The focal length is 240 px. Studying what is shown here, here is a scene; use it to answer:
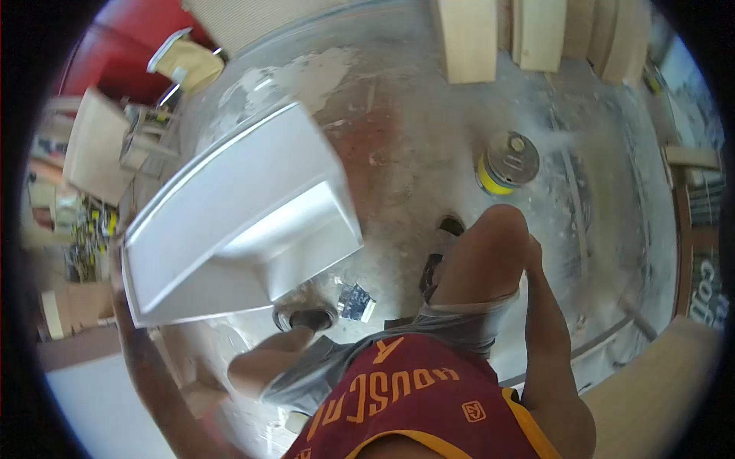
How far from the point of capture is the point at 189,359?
1045mm

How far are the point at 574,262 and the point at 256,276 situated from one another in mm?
1137

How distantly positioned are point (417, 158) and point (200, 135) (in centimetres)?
129.4

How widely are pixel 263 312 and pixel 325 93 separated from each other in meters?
0.985

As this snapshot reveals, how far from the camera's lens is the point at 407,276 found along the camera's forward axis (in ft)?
2.610

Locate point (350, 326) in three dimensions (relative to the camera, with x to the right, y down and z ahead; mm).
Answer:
(-109, 320, 831)

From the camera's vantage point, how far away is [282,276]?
2.388 feet

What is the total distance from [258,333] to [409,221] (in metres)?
0.825

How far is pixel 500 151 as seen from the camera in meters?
0.563

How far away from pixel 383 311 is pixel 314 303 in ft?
0.879

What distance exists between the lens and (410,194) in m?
0.797

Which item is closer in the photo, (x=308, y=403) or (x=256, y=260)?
(x=308, y=403)

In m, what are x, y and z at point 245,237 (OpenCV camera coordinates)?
(-0.387, -0.008, 0.595)

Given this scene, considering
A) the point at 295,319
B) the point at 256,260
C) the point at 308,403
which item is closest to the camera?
the point at 308,403

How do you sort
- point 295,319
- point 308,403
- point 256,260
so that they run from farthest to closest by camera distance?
point 295,319 > point 256,260 > point 308,403

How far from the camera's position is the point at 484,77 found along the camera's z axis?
67.4cm

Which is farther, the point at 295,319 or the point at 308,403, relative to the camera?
the point at 295,319

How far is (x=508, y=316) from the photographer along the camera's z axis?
684mm

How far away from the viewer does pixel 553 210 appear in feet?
2.350

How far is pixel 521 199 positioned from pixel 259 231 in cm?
88.9

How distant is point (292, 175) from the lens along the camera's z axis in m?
0.247

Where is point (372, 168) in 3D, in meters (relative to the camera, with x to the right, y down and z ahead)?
(-0.029, -0.259, 0.823)
